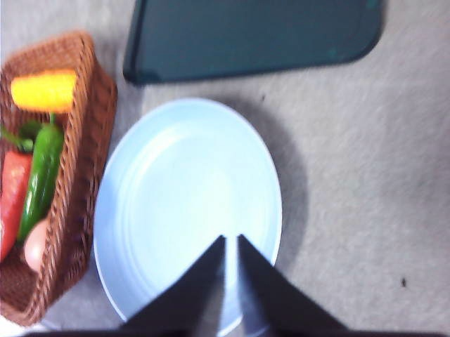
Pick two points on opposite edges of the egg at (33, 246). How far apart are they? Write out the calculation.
Real size ≈ 4.6 cm
Endpoints: (30, 267), (39, 221)
Size in the image = √((39 - 30)² + (267 - 221)²) = 47 px
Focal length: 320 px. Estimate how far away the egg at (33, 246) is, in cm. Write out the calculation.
Depth = focal length × real size / size in the image = 320 × 4.6 / 47 = 31.3 cm
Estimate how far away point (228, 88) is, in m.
0.283
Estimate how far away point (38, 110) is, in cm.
37.9
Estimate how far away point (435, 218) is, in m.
0.186
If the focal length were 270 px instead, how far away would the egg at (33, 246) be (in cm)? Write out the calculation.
Depth = focal length × real size / size in the image = 270 × 4.6 / 47 = 26.4 cm
